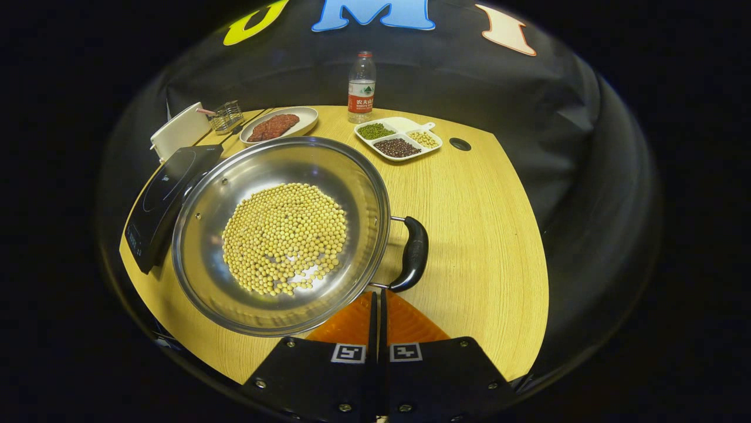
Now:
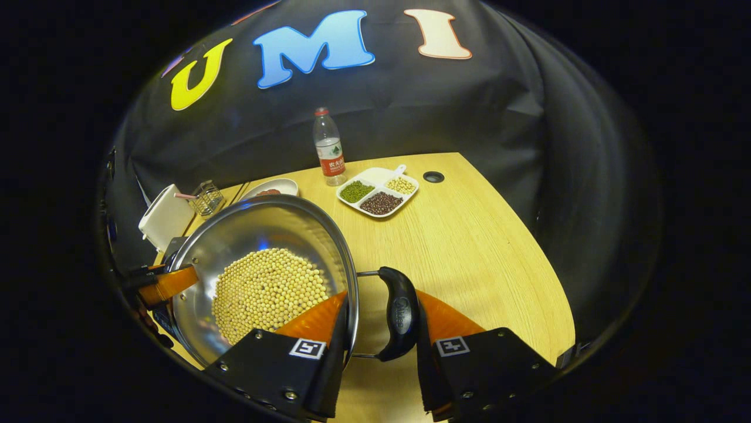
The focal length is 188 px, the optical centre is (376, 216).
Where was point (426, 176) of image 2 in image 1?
[452, 141]
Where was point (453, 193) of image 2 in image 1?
[475, 165]
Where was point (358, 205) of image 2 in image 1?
[372, 143]
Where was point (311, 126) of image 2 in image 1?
[350, 66]
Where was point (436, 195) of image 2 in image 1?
[456, 159]
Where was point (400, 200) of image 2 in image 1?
[418, 150]
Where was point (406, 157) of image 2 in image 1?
[439, 119]
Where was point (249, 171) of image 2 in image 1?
[275, 100]
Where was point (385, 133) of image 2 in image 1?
[425, 92]
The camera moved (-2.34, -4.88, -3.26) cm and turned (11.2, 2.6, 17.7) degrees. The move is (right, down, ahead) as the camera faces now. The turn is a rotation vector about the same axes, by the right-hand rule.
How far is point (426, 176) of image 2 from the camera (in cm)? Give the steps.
Match in image 1: (452, 141)
Lens distortion: too large to triangulate
Depth by eye ≈ 46.9 cm
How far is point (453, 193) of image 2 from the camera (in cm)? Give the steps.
Match in image 1: (475, 165)
Lens distortion: too large to triangulate
Depth by eye ≈ 40.6 cm
